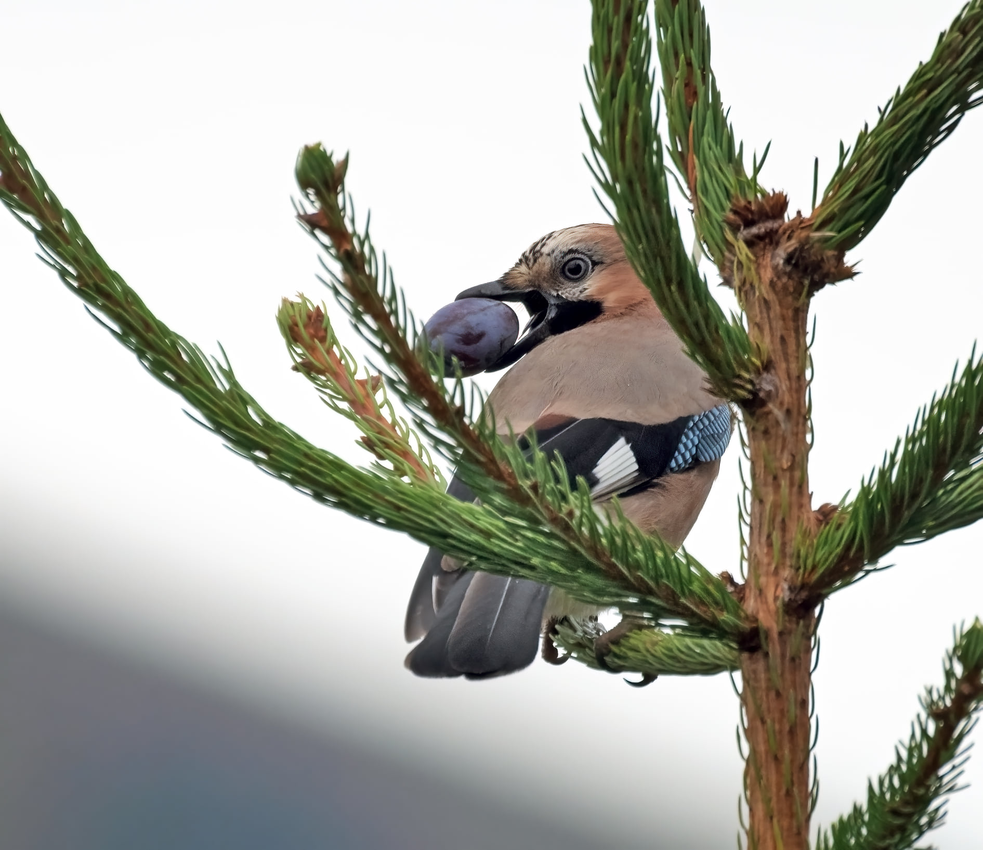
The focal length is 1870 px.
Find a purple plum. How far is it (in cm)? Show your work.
Location: (473, 333)
Edge pixels: (427, 337), (518, 326)
Span in the image = √((518 − 427)² + (337 − 326)²) = 92 px
Physical span ≈ 3.6 cm
Distance from the camera = focal length × physical span / span in the image = 1870 × 3.6 / 92 = 73.2 cm
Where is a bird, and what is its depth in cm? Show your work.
Location: (578, 417)
Edge pixels: (480, 677), (637, 275)
Span in the image = √((637 − 480)² + (677 − 275)²) = 432 px
Physical span ≈ 18.5 cm
Distance from the camera = focal length × physical span / span in the image = 1870 × 18.5 / 432 = 80.1 cm
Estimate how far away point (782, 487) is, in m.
0.527
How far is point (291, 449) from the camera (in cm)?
50.6
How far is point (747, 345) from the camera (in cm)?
52.4
